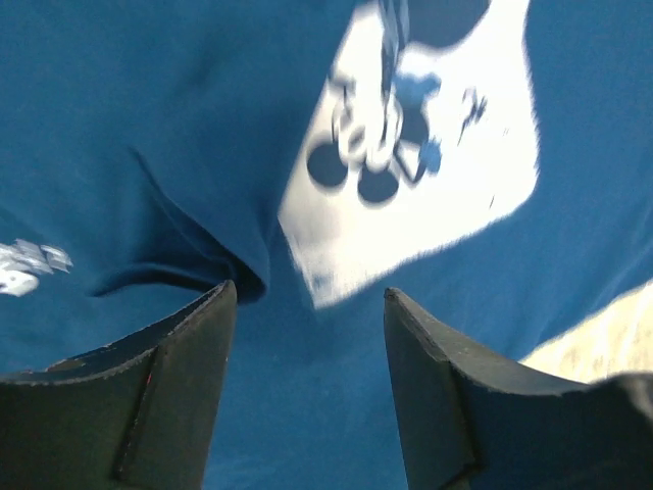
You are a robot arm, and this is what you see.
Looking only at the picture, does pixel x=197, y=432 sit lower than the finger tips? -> yes
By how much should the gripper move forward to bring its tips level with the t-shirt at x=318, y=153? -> ~96 mm
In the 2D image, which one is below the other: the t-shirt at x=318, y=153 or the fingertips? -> the fingertips
